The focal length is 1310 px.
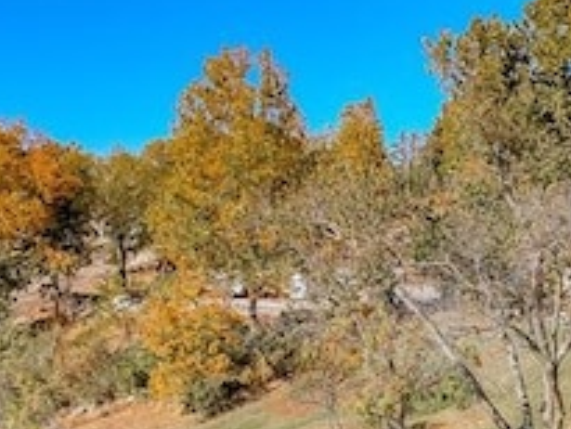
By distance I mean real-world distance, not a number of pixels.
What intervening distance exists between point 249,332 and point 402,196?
18.6 metres

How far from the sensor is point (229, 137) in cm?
7018

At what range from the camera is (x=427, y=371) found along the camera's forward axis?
37599mm

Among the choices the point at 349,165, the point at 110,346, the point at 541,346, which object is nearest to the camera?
the point at 541,346

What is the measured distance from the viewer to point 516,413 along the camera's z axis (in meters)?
48.2

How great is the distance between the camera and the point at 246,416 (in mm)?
59037

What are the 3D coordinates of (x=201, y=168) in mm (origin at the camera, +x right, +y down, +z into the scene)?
(-4237, -2344, 70329)

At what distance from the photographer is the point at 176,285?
65.1 m

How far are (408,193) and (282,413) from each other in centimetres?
1324

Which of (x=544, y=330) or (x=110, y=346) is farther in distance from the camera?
(x=110, y=346)

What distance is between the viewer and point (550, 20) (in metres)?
46.3

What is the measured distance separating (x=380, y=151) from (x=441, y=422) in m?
21.7

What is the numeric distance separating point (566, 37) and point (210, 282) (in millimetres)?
29546

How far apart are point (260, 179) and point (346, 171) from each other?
13.5 meters

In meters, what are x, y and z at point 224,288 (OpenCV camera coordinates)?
(-3.27, 4.04, 72.68)

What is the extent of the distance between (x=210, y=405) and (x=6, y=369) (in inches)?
898

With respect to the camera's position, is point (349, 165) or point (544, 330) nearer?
point (544, 330)

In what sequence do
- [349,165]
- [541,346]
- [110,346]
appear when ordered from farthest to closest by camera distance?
[110,346] → [349,165] → [541,346]

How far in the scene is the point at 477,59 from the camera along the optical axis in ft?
165

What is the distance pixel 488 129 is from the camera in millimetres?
48775

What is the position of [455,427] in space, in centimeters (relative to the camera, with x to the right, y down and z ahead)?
(630, 795, 4845)

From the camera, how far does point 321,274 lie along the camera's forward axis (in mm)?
41038
